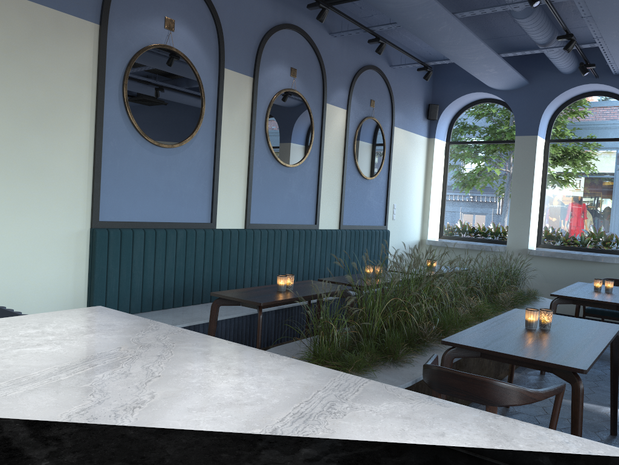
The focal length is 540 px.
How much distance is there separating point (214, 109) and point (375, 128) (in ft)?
9.99

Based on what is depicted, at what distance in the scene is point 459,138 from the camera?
9.17m

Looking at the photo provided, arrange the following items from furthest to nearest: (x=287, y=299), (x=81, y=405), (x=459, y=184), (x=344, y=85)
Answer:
(x=459, y=184) → (x=344, y=85) → (x=287, y=299) → (x=81, y=405)

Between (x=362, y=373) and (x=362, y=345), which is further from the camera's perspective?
(x=362, y=345)

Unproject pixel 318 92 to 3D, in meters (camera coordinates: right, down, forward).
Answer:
(0.10, -1.65, 6.34)

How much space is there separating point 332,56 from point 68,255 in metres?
4.02

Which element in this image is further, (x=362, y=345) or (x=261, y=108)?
(x=261, y=108)

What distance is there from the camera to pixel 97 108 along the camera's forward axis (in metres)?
4.05

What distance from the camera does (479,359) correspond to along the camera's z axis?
13.5ft

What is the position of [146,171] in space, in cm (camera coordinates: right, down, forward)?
(-136, -51, 448)

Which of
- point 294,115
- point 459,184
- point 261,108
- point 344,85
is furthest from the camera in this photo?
point 459,184

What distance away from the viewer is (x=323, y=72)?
636 cm

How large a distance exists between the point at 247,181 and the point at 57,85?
209 cm

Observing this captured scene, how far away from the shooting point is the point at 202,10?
4.82 meters

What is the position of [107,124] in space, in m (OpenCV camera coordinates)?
(-1.56, -0.84, 4.15)

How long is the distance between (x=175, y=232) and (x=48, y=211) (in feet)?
3.65

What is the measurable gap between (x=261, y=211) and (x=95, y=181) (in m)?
1.97

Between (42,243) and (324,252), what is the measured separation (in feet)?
11.3

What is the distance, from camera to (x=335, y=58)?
21.6ft

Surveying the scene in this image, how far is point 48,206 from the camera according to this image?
12.5 ft

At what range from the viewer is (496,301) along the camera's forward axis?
5.47 meters

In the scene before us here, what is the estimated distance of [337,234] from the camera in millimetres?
6780

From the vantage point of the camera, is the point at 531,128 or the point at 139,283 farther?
the point at 531,128
